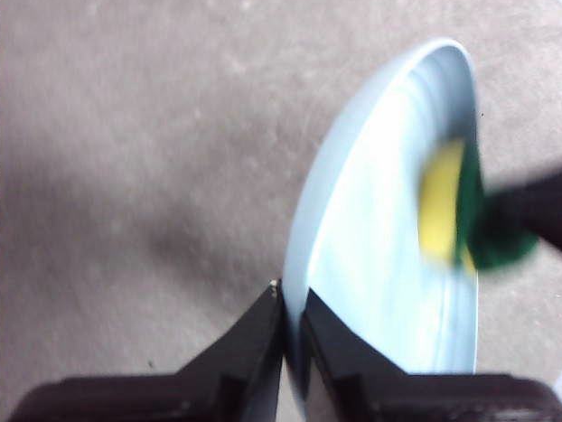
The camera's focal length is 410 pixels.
### Which has the larger distance to the camera, the point at column 420, row 315 or the plate near column 373, row 258?
The point at column 420, row 315.

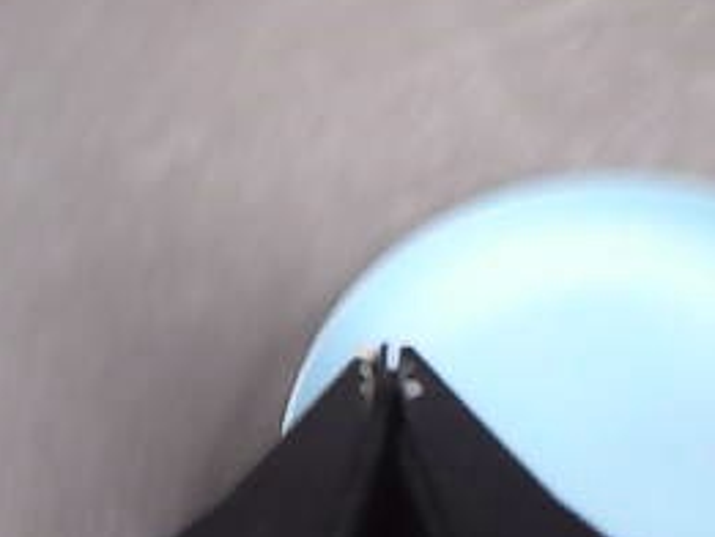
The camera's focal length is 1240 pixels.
### Which has the larger distance to the camera, the point at column 376, row 393 or the point at column 239, row 390?
The point at column 239, row 390.

